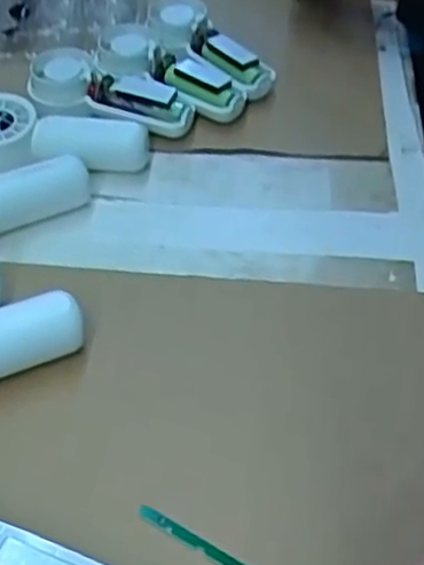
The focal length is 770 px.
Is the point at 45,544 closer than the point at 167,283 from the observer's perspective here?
Yes

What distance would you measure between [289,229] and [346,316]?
0.210 feet

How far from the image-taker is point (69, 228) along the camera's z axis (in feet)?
1.40

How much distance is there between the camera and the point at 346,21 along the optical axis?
0.57 metres

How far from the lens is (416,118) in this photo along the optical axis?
49.9cm

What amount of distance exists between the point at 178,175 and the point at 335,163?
0.311 feet

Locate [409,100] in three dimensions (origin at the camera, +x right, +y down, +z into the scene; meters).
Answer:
(0.130, -0.121, 0.514)

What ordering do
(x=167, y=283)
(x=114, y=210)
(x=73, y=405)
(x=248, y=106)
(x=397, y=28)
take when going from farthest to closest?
(x=397, y=28) > (x=248, y=106) > (x=114, y=210) > (x=167, y=283) > (x=73, y=405)

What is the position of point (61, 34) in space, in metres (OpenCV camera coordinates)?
(-0.108, -0.177, 0.546)

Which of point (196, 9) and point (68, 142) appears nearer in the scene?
point (68, 142)

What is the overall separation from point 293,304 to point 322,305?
1.4cm

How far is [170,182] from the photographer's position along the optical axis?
45.8 cm

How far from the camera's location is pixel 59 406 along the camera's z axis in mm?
353

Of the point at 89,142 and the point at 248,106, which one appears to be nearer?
the point at 89,142

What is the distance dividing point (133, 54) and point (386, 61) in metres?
0.18

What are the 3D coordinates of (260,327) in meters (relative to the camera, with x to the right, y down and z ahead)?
(0.024, 0.022, 0.385)

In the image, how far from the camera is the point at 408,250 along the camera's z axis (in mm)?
415

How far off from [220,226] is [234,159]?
63 mm

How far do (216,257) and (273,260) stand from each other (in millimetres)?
30

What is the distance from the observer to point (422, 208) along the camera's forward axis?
1.435 ft

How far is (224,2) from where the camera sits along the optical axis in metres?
0.65

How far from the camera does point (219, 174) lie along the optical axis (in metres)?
0.46

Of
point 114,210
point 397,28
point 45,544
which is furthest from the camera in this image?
point 397,28
